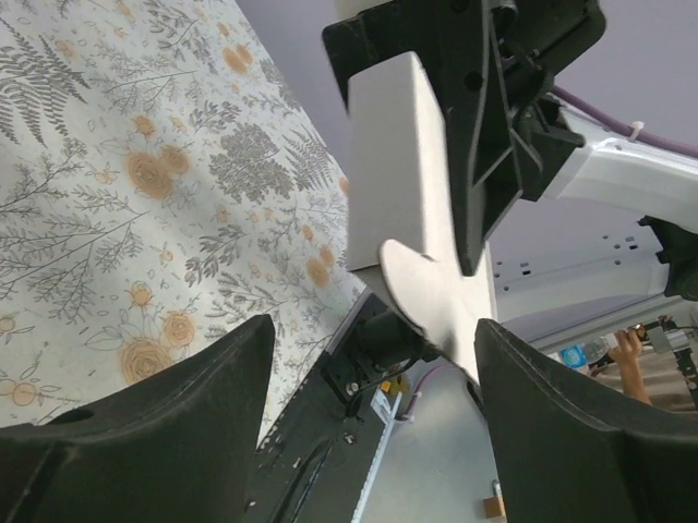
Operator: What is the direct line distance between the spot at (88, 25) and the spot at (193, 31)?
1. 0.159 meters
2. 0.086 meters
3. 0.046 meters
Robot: 1
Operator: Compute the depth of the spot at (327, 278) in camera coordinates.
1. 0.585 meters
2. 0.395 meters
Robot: 1
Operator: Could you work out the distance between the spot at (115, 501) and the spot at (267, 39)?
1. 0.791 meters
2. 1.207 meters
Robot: 1
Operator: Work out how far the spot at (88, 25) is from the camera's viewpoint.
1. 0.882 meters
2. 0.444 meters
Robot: 2
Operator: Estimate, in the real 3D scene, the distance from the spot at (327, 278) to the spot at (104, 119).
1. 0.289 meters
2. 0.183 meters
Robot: 1
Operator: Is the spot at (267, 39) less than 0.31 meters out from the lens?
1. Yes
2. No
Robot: 2
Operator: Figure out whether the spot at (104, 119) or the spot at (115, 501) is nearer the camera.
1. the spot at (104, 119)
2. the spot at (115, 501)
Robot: 2
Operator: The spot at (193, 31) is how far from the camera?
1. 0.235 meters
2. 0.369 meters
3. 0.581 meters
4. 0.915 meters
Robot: 3
